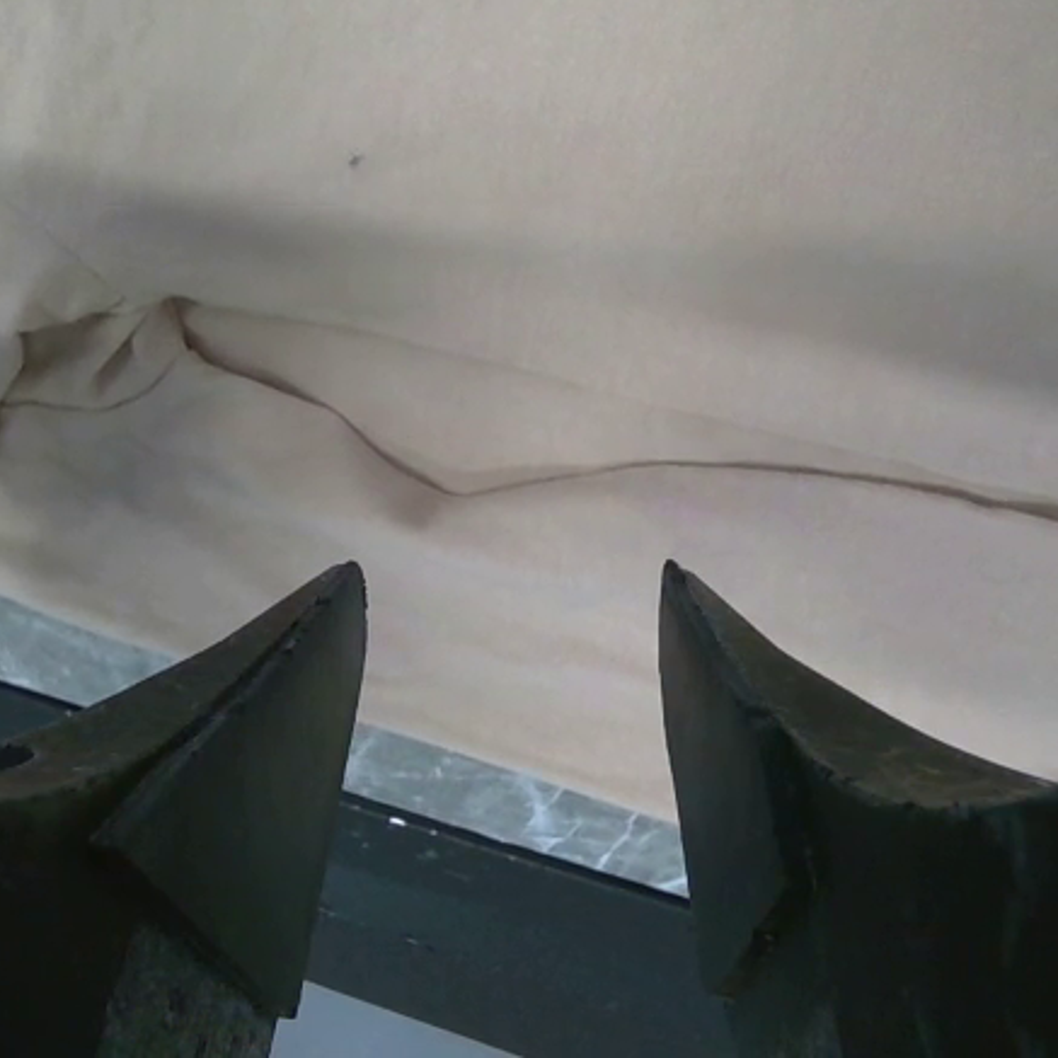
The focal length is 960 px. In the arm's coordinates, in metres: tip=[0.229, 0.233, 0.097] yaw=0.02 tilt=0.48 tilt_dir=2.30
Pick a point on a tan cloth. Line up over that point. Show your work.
Tan cloth: pixel (509, 257)
Spot straight below the gripper: (642, 381)
Offset right in the picture: about -0.030 m
Offset up in the picture: about 0.027 m
Picture right, in the arm's axes = (cos(yaw), sin(yaw)) = (cos(0.02), sin(0.02)) = (1.000, 0.020)
Picture up, in the arm's axes = (-sin(yaw), cos(yaw)) = (-0.020, 1.000)
Move = offset right * picture right + offset up * picture up = -0.030 * (1.000, 0.020) + 0.027 * (-0.020, 1.000) = (-0.031, 0.026) m
Goal = tip + move = (0.229, 0.233) + (-0.031, 0.026) = (0.198, 0.259) m
Length of the move = sqrt((-0.031)^2 + 0.026^2) = 0.040 m
Lined up to begin with (within 0.02 m)? 0.040 >= 0.02, so no
